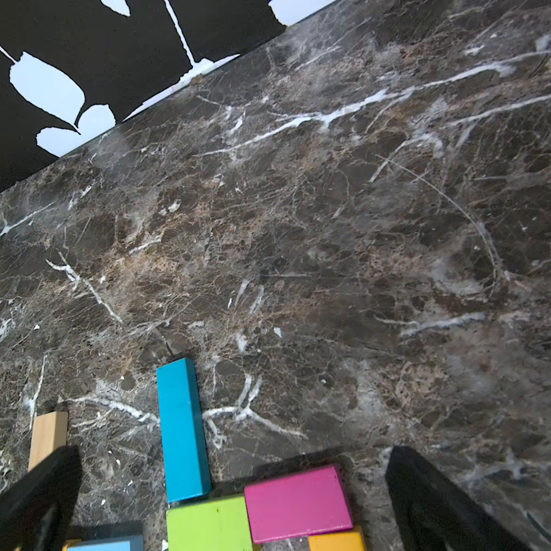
The gap from the gripper tips to the green block near 210,525 is around 14.4 centimeters.
The gap from the gripper tips to the bright blue wooden brick near 185,456 is around 14.6 centimeters.
The gap from the gripper tips to the pink block near 295,506 is around 12.4 centimeters.
